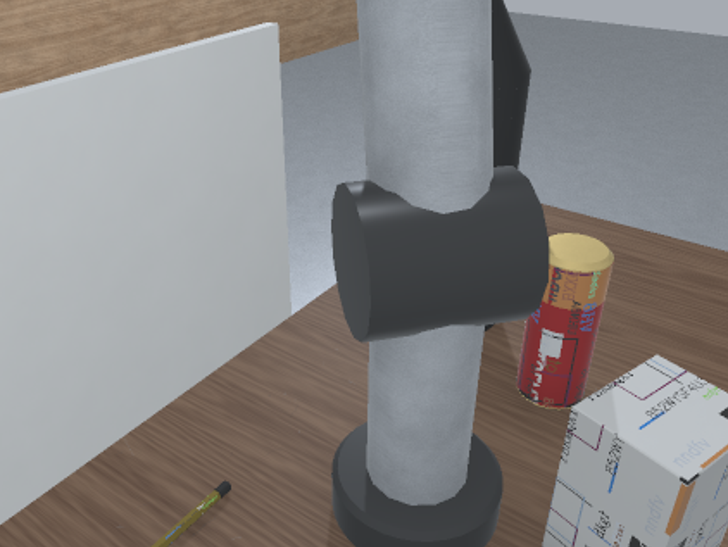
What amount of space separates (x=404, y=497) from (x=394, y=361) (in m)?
0.103

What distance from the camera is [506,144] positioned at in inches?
22.30

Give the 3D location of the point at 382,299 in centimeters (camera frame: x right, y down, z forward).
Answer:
(0.8, 1.2, 34.0)

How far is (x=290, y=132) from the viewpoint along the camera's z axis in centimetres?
290.4

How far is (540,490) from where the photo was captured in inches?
19.63

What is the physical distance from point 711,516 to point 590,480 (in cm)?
6.7

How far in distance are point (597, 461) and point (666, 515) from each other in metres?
0.041

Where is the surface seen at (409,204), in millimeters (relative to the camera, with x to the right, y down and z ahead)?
(22, -34, 348)

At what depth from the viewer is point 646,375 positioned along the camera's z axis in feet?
1.352

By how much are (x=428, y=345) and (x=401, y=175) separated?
9.3cm

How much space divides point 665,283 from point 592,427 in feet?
1.338

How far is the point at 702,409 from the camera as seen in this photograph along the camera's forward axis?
388mm

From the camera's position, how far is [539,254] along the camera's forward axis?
35.5cm

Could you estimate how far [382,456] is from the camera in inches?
17.10

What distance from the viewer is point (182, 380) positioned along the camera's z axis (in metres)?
1.089

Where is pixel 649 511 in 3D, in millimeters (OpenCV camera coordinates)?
(144, 121, 369)

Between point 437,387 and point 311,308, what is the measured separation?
1.024 feet

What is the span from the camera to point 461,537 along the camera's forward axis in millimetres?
428
